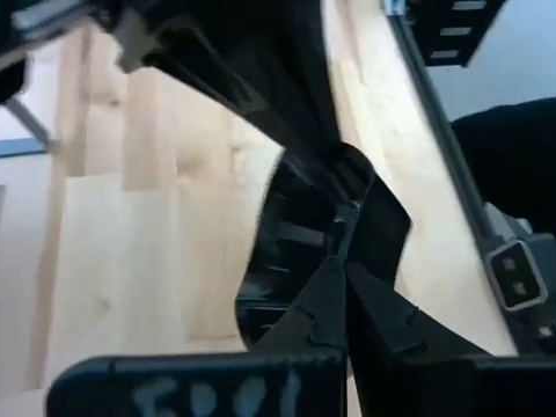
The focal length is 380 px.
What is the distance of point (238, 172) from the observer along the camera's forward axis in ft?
1.05

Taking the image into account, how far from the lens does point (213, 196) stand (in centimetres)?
31.1

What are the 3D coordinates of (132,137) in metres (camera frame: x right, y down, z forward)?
(-0.124, -0.061, 0.335)

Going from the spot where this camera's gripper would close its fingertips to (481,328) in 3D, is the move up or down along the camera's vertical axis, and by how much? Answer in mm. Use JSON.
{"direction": "down", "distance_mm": 69}

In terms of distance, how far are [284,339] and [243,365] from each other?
2.8 centimetres

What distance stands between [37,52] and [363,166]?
380 mm

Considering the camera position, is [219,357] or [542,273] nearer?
[219,357]

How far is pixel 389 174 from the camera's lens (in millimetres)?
321

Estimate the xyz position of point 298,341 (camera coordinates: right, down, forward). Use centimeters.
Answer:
(0.3, 2.2, 6.2)

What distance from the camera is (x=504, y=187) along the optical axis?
2.133ft

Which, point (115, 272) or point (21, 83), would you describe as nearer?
point (21, 83)

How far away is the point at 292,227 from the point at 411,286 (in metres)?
0.17

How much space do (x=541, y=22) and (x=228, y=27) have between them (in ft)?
6.88

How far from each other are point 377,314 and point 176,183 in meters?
0.27

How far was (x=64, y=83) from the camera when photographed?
361 millimetres

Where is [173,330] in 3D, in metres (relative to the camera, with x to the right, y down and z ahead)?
(-0.071, 0.084, 0.265)

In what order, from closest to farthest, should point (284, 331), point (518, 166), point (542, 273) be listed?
point (284, 331)
point (542, 273)
point (518, 166)

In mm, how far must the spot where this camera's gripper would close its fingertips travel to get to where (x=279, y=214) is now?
46

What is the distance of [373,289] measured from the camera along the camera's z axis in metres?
0.08

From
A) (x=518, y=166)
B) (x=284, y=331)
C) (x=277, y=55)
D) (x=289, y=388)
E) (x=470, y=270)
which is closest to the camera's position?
(x=289, y=388)

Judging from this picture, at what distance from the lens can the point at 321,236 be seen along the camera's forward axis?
0.450 ft

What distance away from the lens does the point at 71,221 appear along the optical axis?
0.985 feet

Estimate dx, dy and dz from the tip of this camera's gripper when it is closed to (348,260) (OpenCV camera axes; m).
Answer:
(0.002, -0.003, 0.013)

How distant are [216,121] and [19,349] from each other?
0.728 ft

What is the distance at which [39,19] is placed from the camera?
0.324ft

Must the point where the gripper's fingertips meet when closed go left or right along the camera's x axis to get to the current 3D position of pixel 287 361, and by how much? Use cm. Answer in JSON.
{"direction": "left", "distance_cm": 2.0}

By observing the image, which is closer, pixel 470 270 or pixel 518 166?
pixel 470 270
